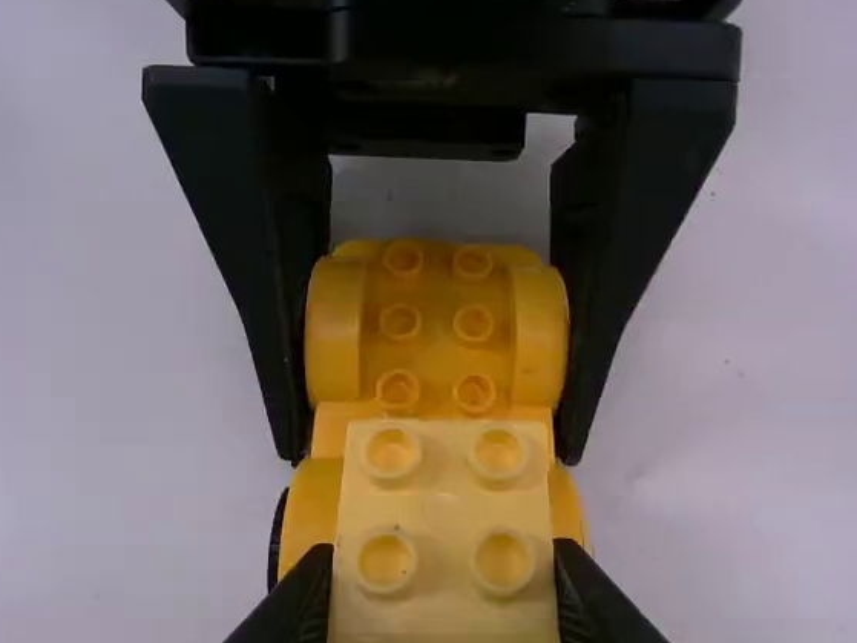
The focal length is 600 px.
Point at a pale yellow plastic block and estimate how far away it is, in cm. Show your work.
Position in the image: (440, 628)
Edges: (334, 567), (551, 567)
Size in pixels = 551 − 334 = 217 px
Physical size ≈ 3.1 cm
Depth = focal length × physical size ÷ size in pixels = 600 × 3.1 ÷ 217 = 8.6 cm
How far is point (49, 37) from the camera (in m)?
0.197
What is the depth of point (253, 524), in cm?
13.8
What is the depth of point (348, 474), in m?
0.093
